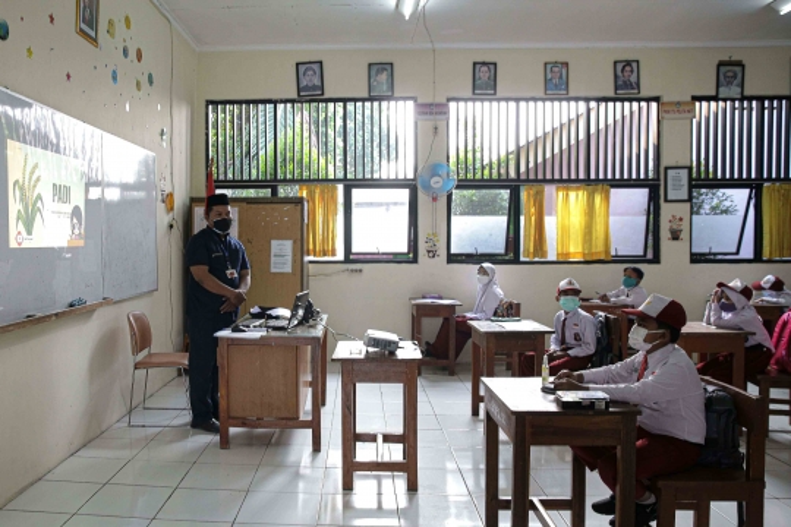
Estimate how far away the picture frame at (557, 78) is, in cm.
648.0
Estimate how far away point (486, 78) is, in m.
6.465
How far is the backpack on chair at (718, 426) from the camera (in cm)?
222.3
